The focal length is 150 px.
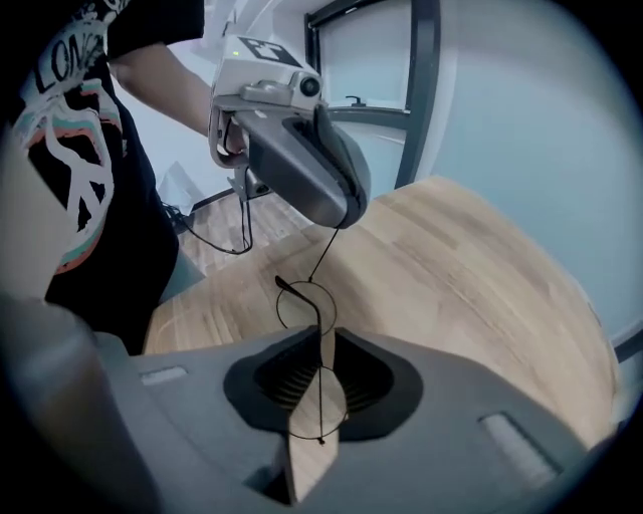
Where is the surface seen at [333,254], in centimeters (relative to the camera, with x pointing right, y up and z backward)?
(1.2, -0.3, -18.3)

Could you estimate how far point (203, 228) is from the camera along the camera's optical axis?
147.0 centimetres

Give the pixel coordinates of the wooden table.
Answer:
[473,291]

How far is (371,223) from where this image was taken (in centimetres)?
22.3

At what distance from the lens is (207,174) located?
153.7cm

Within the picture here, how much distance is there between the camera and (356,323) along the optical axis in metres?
0.13

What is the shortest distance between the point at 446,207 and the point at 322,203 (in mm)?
328

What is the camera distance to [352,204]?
2.96 inches

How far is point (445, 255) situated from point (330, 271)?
0.16 m

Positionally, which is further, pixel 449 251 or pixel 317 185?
pixel 449 251

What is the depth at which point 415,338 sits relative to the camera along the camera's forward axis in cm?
11.4

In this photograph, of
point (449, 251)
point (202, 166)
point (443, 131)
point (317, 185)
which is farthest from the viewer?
point (202, 166)

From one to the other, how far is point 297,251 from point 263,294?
0.07 meters

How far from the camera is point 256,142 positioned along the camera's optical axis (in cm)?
7.4

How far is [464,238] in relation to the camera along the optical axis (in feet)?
0.66

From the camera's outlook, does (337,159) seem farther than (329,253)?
No

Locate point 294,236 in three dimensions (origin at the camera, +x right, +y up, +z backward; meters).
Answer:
(-0.039, 0.022, -0.206)

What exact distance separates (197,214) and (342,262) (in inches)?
92.56
